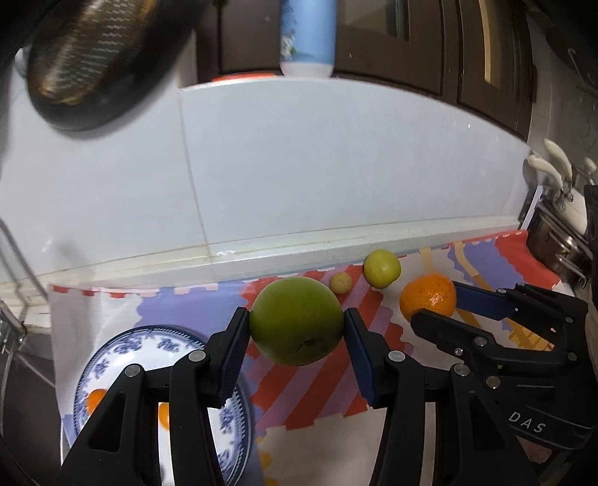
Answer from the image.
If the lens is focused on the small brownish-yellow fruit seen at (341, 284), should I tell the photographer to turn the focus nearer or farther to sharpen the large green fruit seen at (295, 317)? Nearer.
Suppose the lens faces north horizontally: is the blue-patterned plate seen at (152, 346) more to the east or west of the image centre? West.
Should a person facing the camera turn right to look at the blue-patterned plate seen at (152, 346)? Yes.
